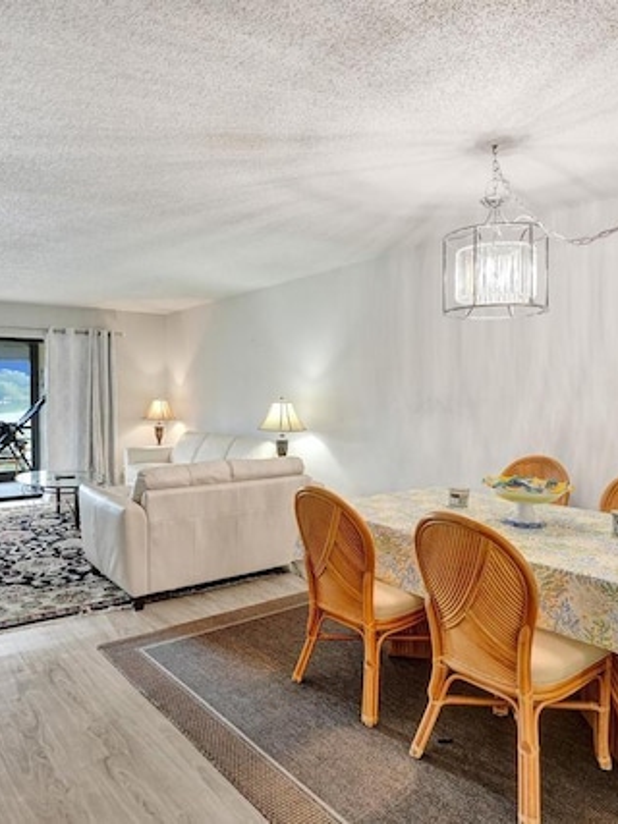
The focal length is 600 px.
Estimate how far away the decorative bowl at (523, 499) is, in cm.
247.7
